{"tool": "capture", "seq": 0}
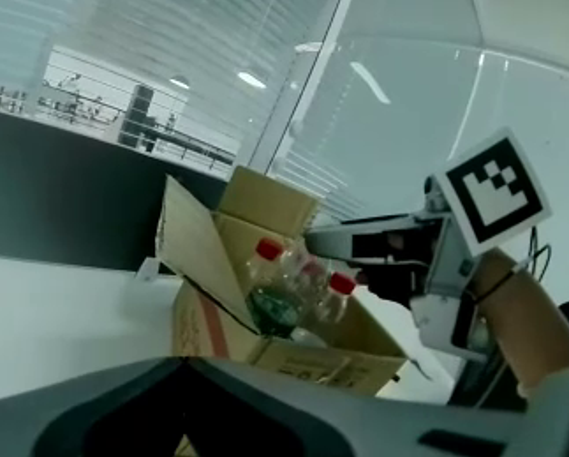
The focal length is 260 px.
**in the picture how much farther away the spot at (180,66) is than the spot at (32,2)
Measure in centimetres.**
21.7

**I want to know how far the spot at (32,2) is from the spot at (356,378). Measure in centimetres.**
65.0

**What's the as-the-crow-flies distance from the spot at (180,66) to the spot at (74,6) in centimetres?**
21.3

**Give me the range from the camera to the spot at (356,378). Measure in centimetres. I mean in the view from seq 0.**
25.5

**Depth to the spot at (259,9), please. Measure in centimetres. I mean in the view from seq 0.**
46.1

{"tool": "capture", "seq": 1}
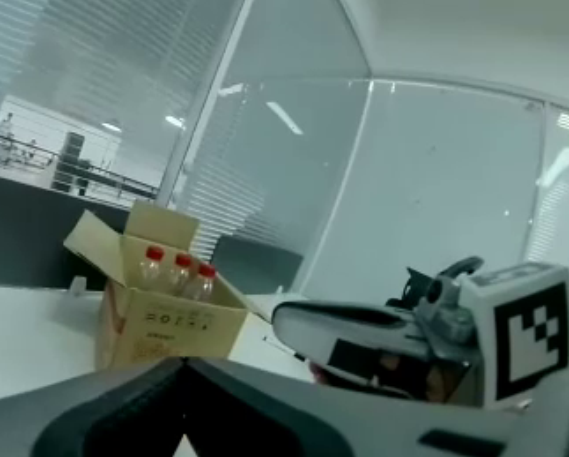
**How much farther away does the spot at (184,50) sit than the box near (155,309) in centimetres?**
33.2

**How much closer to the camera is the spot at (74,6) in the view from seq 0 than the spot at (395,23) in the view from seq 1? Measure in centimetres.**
151.4

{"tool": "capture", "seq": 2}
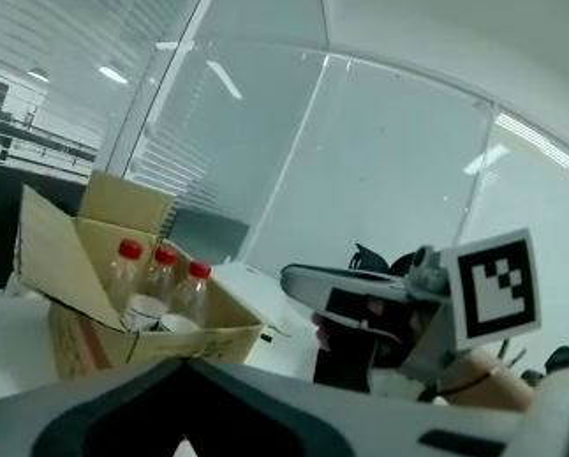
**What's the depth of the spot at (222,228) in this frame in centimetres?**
118.1

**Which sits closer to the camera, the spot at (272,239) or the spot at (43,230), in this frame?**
spot at (43,230)

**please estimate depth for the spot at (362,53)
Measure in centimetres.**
175.1

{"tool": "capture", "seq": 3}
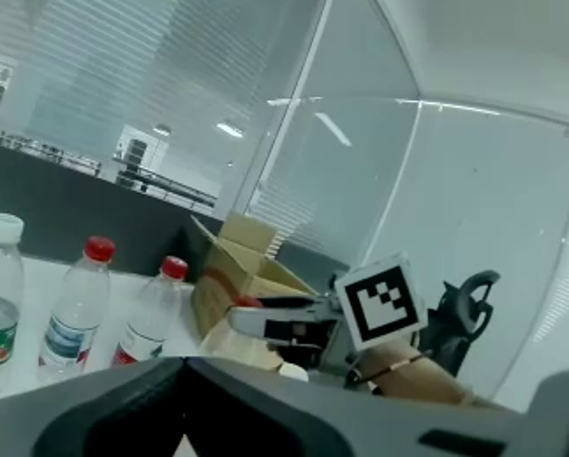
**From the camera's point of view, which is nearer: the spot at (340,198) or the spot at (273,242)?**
spot at (273,242)

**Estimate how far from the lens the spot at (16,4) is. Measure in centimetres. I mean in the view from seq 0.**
18.2

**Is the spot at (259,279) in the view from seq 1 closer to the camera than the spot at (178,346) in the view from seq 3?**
Nope

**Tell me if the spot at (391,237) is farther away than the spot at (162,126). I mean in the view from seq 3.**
Yep

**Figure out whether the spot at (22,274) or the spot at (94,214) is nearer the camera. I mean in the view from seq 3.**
spot at (22,274)

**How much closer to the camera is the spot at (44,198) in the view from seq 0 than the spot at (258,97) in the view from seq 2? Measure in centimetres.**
78.6

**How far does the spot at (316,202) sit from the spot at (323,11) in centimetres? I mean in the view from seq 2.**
119.2

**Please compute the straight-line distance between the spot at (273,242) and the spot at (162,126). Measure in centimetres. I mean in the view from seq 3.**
67.3

